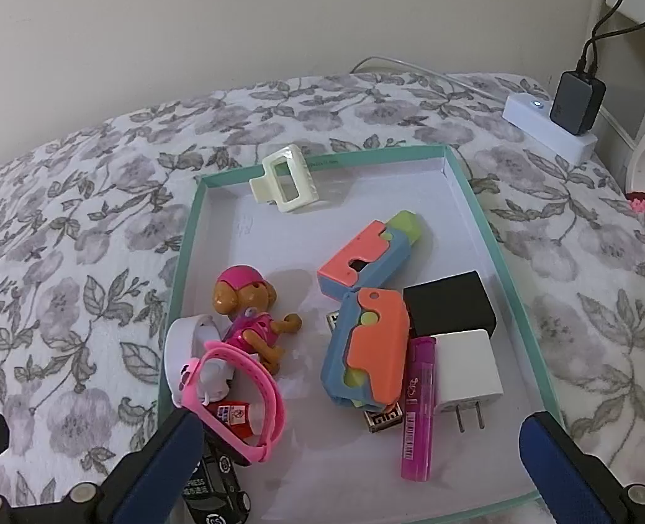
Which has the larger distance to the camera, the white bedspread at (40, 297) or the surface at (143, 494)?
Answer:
white bedspread at (40, 297)
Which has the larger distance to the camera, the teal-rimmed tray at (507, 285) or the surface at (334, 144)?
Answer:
surface at (334, 144)
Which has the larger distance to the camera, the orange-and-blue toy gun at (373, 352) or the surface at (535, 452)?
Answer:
orange-and-blue toy gun at (373, 352)
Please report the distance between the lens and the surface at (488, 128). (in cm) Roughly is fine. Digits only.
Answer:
40
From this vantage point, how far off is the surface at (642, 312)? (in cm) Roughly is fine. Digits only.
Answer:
23
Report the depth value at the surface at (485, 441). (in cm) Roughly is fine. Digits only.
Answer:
19
